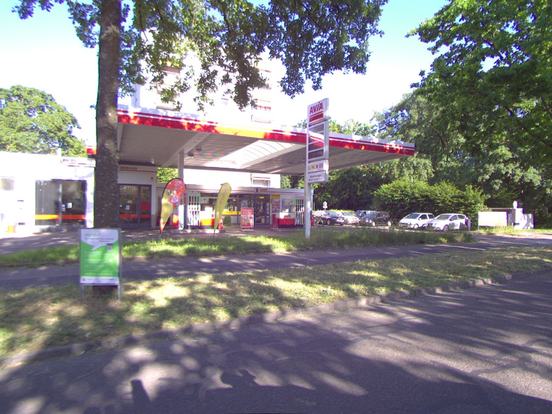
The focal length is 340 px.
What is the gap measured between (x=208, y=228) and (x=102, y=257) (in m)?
15.3

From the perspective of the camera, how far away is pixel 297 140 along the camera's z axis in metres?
17.4

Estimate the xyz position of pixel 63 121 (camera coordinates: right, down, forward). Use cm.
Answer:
(-2721, -1054, 4285)

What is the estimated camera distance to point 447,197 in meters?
30.0

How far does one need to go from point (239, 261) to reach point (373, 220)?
963cm

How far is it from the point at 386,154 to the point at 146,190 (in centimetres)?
1822

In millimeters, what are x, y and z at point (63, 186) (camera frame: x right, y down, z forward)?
(-16070, -1462, 25271)

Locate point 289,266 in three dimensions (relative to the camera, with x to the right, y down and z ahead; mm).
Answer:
(359, 1556, 9198)

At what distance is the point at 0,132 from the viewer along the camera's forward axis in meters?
34.4

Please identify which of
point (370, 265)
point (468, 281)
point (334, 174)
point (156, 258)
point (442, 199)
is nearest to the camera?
point (468, 281)

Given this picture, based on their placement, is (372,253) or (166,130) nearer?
(372,253)

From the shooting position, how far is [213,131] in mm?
15878

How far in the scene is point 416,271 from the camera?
9.11 metres

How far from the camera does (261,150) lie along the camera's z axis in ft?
78.7

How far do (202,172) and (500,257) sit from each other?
130 ft

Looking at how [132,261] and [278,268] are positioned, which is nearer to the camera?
[278,268]

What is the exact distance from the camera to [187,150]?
20.9m

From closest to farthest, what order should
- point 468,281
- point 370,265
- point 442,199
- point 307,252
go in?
point 468,281
point 370,265
point 307,252
point 442,199

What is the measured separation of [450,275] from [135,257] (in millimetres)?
9010

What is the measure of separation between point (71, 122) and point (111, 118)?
44.8 meters

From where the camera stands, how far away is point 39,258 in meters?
9.44

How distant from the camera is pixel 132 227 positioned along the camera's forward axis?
22227 millimetres

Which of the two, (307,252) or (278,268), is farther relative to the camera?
(307,252)
